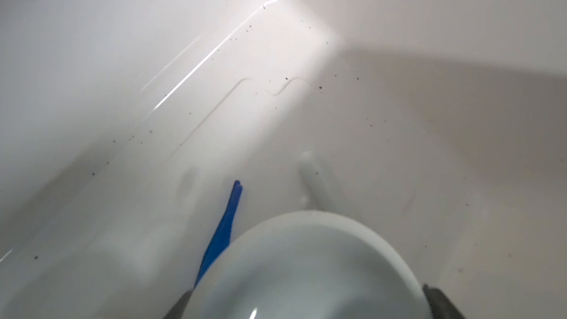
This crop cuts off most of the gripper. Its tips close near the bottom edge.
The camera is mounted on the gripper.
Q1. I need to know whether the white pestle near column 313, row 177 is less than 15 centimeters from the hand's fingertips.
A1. Yes.

